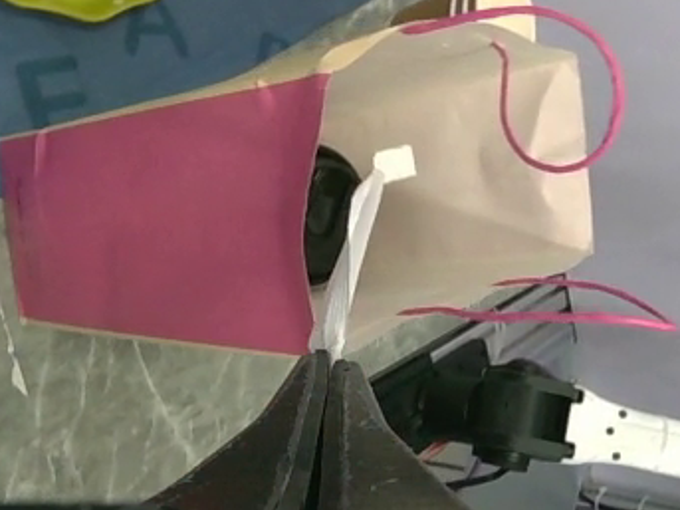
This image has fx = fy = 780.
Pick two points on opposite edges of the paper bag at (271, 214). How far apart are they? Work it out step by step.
Actual size ≈ 34.1 cm
Edge pixels: (15, 281), (583, 134)
Apparent size = √((583 − 15)² + (281 − 134)²) = 587 px
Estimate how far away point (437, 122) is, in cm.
48.9
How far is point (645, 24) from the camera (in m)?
0.792
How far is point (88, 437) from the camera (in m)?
0.503
